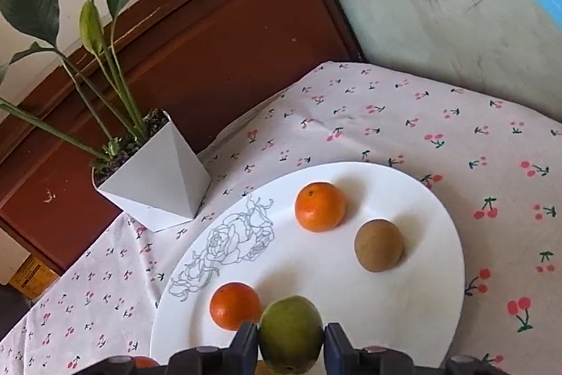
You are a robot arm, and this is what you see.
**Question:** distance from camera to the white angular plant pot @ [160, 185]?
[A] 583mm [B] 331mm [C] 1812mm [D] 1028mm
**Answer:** [B] 331mm

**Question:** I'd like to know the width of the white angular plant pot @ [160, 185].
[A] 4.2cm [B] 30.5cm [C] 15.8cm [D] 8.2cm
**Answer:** [D] 8.2cm

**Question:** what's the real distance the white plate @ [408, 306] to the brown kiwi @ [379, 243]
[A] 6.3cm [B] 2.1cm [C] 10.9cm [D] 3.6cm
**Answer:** [D] 3.6cm

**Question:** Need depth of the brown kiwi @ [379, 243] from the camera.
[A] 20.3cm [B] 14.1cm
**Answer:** [A] 20.3cm

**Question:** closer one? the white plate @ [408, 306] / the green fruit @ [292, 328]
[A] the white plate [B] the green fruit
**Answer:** [B] the green fruit

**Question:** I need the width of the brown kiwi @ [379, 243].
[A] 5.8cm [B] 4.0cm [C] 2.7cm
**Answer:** [C] 2.7cm

